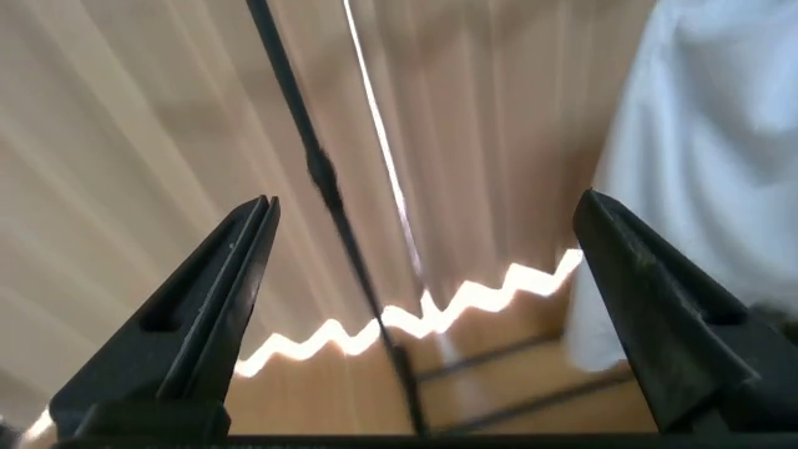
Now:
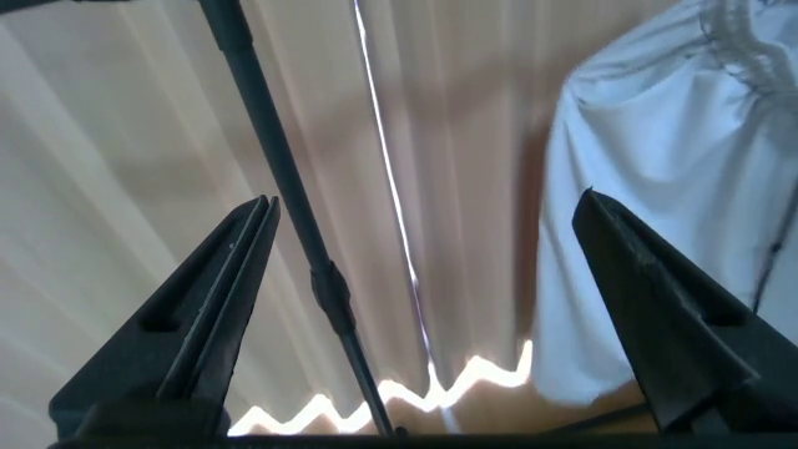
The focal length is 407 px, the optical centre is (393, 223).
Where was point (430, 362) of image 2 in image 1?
[425, 288]
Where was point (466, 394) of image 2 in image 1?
[459, 320]
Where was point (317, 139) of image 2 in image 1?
[312, 79]
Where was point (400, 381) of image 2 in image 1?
[401, 305]
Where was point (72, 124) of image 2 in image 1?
[117, 71]
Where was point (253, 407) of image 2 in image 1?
[272, 334]
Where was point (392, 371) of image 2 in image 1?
[392, 298]
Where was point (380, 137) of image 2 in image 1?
[364, 75]
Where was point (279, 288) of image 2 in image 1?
[288, 216]
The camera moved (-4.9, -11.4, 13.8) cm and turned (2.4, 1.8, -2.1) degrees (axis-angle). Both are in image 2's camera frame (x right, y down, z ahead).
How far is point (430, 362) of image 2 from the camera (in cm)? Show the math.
Match in image 1: (425, 288)
Lens distortion: small
With the camera's turn undone = (425, 288) rotated by (-2.4, -1.8, 2.1) degrees = (410, 306)
Disparity in y = 306 - 362 = -56 px
Pixels from centre = 306 - 223 = 83 px
Depth = (focal length * move down - pixels from centre * move ahead) / disparity = (407 * (-11.4) - 83 * 13.8) / (-56) = (-4639.8 - 1145.4) / (-56) = -5785.2 / (-56) = 103.3 cm
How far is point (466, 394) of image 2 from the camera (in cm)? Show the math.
Match in image 1: (459, 320)
Lens distortion: small
With the camera's turn undone = (459, 320) rotated by (-2.4, -1.8, 2.1) degrees = (443, 340)
Disparity in y = 340 - 394 = -54 px
Pixels from centre = 340 - 223 = 117 px
Depth = (focal length * move down - pixels from centre * move ahead) / disparity = (407 * (-11.4) - 117 * 13.8) / (-54) = (-4639.8 - 1614.6) / (-54) = -6254.4 / (-54) = 115.8 cm
